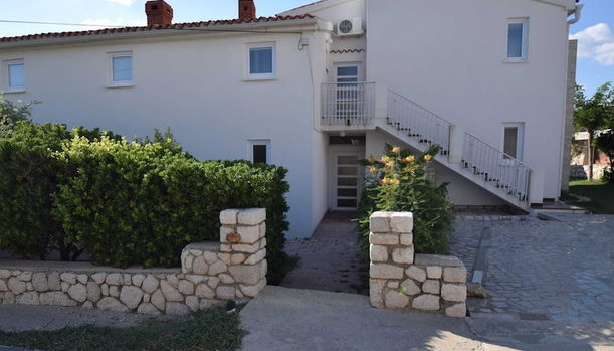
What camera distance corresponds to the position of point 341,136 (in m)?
13.0

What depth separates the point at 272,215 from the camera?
589 cm

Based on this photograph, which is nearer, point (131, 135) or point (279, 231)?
point (279, 231)

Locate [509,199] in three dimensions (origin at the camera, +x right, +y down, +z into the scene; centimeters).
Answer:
(540, 65, 1159)

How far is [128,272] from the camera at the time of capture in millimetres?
5372

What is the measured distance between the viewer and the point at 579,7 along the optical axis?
1212 centimetres

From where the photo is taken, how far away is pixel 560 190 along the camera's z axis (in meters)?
13.3

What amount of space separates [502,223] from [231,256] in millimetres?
8118

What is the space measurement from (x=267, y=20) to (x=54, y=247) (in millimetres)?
6384

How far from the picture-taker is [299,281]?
6732mm

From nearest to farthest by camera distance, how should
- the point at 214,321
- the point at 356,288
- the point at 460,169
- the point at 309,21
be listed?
1. the point at 214,321
2. the point at 356,288
3. the point at 309,21
4. the point at 460,169

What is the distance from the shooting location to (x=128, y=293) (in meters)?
5.37

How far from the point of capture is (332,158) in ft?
44.2

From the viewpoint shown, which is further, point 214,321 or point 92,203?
point 92,203

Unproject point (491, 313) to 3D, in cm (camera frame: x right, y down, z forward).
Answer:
(218, 163, 507)

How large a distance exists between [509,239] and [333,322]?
6048 mm

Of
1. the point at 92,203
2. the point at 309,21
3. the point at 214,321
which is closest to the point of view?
the point at 214,321

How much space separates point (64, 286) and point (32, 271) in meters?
0.52

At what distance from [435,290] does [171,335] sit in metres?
2.89

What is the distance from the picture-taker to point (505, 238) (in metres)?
9.15

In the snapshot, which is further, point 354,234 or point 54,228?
point 354,234

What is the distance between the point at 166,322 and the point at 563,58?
1236cm

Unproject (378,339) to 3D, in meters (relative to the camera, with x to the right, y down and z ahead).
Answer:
(0.69, 1.60, 4.15)
